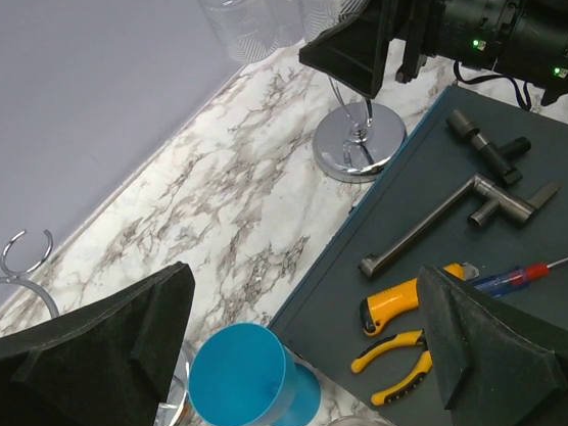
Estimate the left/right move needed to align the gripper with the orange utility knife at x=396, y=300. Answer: right 8.8cm
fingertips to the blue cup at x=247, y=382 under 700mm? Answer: yes
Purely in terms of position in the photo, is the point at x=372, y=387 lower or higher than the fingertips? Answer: lower
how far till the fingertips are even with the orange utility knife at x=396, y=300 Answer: 13.4cm
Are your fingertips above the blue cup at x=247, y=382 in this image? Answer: yes
